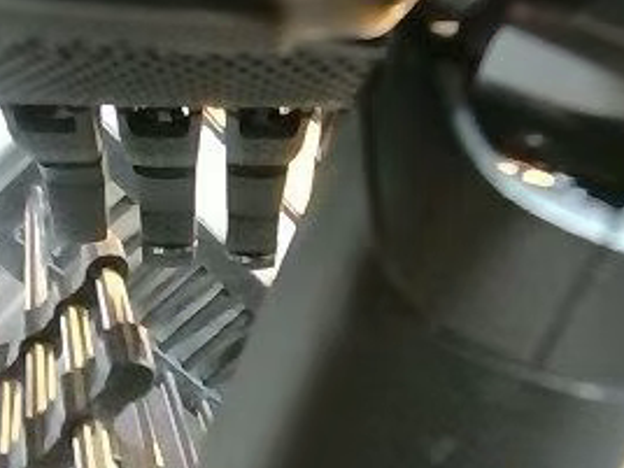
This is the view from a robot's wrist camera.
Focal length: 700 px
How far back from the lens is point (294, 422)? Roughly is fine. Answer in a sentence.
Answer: It's 61 millimetres away.
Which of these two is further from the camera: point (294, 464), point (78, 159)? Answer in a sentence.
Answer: Point (78, 159) is the more distant one.
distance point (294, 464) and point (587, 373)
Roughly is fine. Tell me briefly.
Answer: Looks like 25 millimetres.
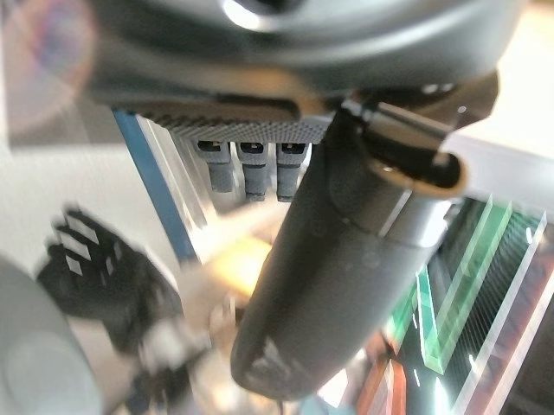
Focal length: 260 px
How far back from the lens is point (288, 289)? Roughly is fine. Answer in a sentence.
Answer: It's 78 millimetres away.
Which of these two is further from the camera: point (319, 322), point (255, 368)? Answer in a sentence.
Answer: Point (255, 368) is the more distant one.
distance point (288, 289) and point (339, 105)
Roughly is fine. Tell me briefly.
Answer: Looks like 52 millimetres.
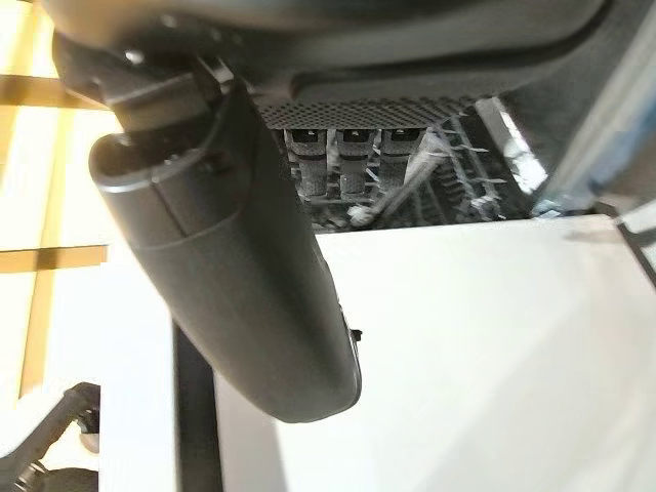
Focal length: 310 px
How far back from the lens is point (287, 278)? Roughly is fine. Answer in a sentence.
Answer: It's 61 millimetres away.
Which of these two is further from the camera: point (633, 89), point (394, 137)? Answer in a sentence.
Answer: Point (633, 89) is the more distant one.
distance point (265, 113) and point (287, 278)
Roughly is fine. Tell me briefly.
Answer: Looks like 40 millimetres.
